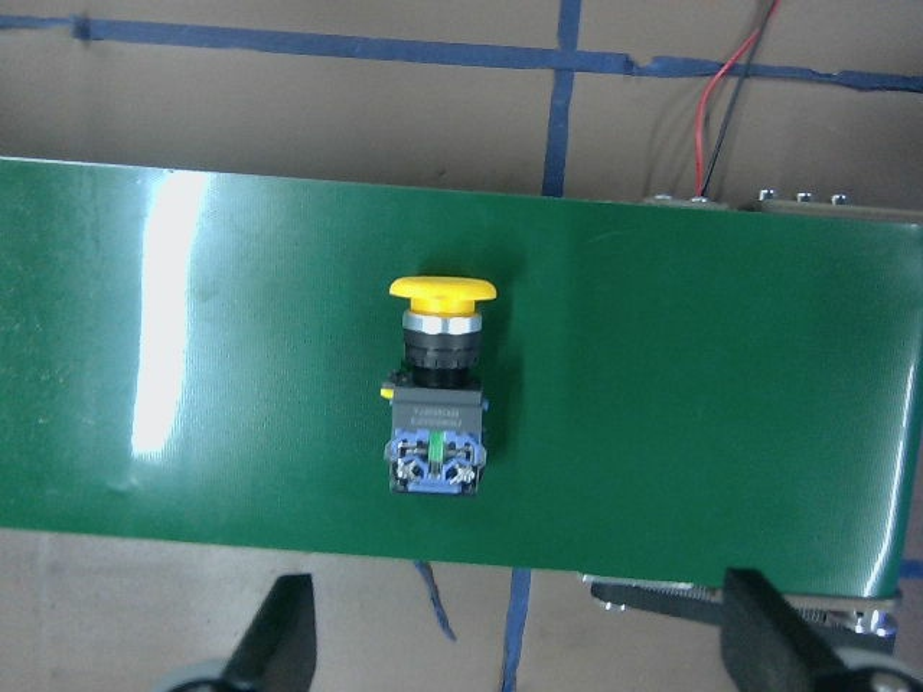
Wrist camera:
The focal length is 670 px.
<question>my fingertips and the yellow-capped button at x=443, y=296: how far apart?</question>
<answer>0.116 meters</answer>
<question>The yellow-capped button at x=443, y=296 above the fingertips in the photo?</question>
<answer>yes</answer>
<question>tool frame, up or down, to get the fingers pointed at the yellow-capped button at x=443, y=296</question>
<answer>up</answer>
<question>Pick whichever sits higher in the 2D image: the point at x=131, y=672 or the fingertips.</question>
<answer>the fingertips</answer>
